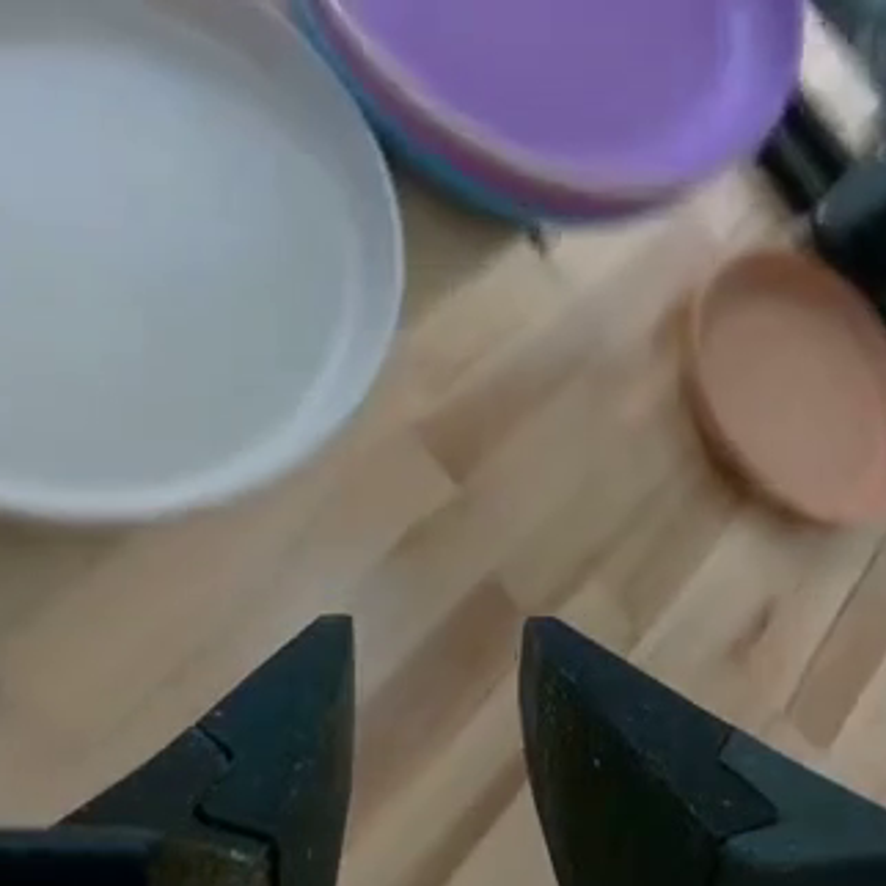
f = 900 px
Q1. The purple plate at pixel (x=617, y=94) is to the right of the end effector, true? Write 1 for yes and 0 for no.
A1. 1

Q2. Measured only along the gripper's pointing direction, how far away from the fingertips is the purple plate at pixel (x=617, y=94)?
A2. Around 263 mm forward.

